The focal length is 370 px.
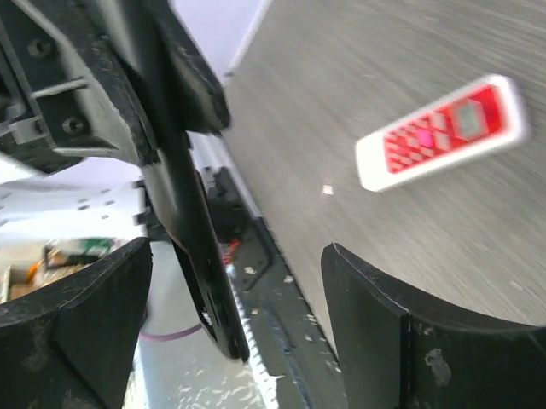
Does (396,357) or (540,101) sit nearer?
(396,357)

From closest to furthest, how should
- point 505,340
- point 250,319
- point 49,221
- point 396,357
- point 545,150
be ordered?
point 505,340 < point 396,357 < point 545,150 < point 49,221 < point 250,319

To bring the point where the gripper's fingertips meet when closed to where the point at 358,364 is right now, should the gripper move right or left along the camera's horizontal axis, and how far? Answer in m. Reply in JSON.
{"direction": "right", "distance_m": 0.039}

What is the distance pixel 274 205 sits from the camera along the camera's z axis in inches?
19.07

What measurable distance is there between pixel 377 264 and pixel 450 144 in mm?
124

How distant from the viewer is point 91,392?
86 mm

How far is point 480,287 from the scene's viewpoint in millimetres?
285

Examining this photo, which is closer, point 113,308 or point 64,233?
point 113,308

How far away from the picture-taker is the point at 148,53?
0.321 ft

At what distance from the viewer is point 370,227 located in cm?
36.6

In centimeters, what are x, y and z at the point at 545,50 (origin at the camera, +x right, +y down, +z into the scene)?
(19.1, -10.9, 27.5)

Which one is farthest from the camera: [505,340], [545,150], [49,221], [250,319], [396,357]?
[250,319]

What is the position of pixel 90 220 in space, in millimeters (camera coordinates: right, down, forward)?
(-211, 18, 409)

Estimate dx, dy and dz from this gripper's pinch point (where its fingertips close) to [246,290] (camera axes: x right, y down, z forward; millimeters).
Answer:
(-22, 97, 343)

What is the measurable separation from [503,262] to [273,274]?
0.831ft

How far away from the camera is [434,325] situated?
0.216 ft

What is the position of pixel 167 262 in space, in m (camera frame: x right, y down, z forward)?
(-0.208, 0.113, 0.709)

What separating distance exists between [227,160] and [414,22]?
32.5 cm

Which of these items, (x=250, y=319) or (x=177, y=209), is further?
(x=250, y=319)

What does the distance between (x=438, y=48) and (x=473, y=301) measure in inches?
8.57

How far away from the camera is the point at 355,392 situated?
0.106 meters

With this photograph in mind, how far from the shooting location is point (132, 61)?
9.8 centimetres

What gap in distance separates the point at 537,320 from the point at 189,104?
0.272m

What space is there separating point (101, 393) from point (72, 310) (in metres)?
0.031

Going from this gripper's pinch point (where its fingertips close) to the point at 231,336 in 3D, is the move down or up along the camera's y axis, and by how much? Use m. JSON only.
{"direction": "down", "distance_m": 0.034}

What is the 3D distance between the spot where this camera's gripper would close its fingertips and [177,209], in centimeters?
3.9

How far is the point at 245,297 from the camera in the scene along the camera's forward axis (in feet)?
1.614
